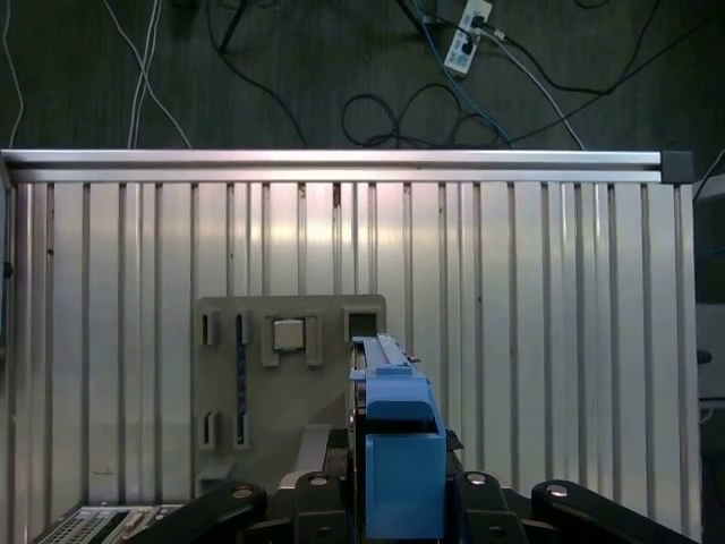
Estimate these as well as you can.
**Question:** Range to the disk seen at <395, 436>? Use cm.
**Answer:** 11.5 cm

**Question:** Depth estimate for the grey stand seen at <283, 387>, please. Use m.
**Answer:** 0.491 m

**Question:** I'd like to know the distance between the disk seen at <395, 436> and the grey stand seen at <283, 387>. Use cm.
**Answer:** 39.6 cm

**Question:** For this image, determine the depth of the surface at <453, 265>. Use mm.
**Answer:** 512 mm

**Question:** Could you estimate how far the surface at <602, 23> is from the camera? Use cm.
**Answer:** 139.4 cm

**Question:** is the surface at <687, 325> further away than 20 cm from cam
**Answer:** yep

